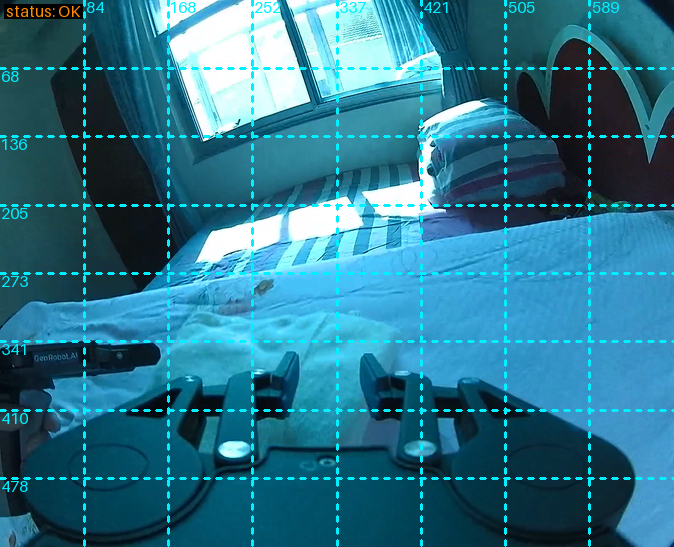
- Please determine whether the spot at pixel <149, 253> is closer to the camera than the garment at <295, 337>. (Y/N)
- N.
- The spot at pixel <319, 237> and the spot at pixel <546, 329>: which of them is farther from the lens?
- The spot at pixel <319, 237>.
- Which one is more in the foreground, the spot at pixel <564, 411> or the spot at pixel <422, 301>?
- The spot at pixel <564, 411>.
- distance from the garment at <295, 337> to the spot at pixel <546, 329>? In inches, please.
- 7.5 in.
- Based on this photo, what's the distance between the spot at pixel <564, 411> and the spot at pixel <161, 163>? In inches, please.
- 86.0 in.
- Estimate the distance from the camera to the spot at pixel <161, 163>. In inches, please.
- 67.8 in.
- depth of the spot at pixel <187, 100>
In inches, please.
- 66.2 in.
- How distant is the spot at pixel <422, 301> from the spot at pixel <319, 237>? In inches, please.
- 35.5 in.
